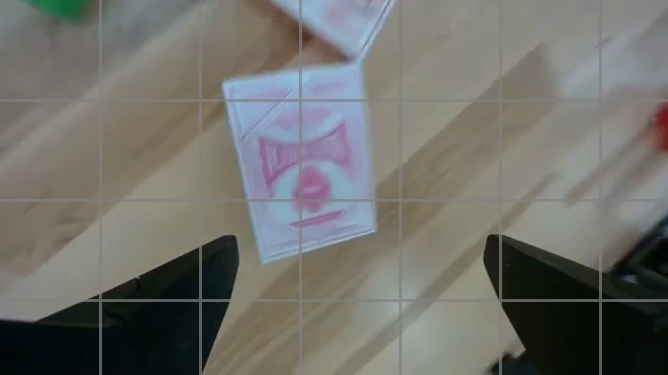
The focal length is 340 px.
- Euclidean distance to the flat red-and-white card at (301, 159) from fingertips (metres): 0.071
